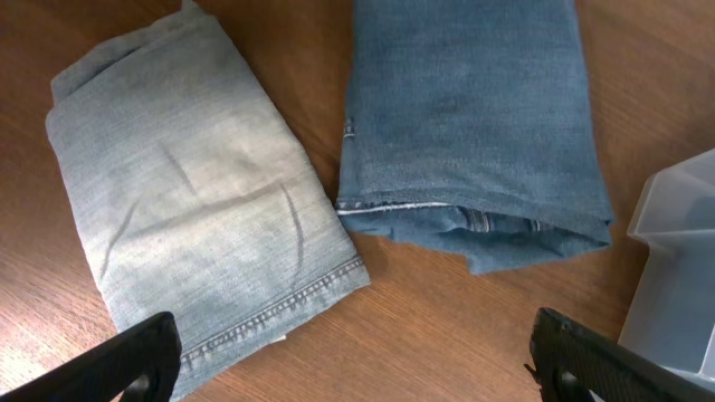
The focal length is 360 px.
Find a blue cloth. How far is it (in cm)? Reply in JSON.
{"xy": [473, 182], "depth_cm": 24.0}
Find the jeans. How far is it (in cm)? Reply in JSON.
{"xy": [217, 245], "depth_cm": 24.7}
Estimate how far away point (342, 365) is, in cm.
27.6
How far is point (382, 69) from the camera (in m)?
0.256
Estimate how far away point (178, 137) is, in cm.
25.5
